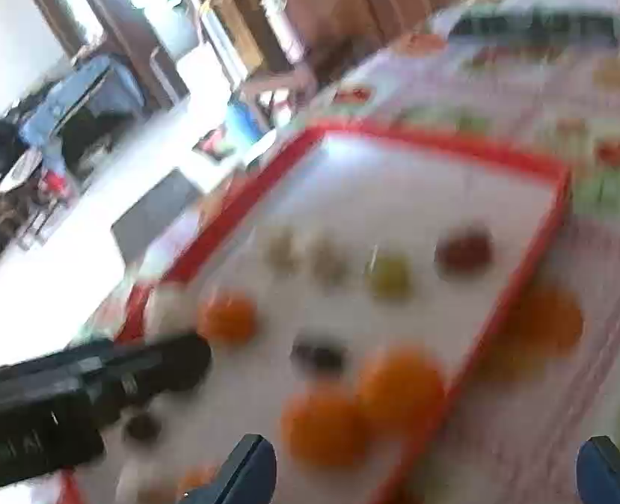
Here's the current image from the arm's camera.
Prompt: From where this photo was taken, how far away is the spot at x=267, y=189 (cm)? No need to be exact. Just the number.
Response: 33

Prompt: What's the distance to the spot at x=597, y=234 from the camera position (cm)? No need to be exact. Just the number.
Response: 20

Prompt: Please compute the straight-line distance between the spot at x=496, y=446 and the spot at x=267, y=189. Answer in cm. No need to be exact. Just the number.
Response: 24

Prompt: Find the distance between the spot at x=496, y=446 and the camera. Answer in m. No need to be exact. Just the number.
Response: 0.16

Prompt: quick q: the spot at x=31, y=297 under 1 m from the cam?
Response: nope

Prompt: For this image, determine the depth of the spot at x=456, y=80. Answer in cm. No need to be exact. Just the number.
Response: 37

